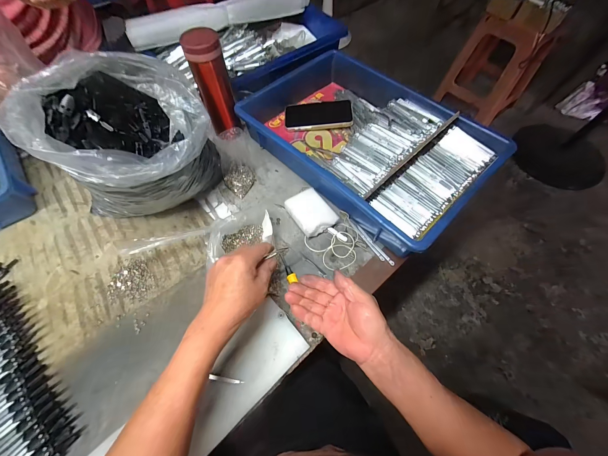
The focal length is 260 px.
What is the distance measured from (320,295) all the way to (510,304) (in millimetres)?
1008

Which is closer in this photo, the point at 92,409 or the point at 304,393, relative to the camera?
the point at 92,409

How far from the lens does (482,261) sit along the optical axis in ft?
3.539

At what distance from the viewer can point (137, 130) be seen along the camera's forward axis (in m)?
0.357

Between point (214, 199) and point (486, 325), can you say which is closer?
point (214, 199)

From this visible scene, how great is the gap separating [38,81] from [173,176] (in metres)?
0.160

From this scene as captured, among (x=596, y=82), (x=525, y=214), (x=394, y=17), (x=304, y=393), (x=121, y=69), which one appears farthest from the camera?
(x=394, y=17)

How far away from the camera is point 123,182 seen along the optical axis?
296 millimetres

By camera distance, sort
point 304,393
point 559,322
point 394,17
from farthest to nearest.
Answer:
point 394,17 → point 559,322 → point 304,393

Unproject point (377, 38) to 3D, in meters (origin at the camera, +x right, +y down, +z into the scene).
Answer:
(0.514, -1.325, 1.783)

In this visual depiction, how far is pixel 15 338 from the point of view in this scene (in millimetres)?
348

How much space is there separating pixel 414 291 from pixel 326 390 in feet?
2.275

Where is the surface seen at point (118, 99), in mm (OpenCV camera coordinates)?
(-251, -174, 346)

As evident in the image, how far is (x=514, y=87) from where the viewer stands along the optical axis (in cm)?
121.7

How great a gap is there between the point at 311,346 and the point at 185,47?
0.479 metres

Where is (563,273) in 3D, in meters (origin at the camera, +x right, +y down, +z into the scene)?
(0.997, 0.176, 0.982)

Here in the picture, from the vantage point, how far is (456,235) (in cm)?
109.4

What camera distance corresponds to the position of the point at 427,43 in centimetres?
152.3

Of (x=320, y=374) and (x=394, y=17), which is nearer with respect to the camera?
(x=320, y=374)

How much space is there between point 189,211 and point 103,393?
28.3cm

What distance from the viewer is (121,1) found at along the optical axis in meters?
1.448

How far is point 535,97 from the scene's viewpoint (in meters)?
1.350

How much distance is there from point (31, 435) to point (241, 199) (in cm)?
40.0
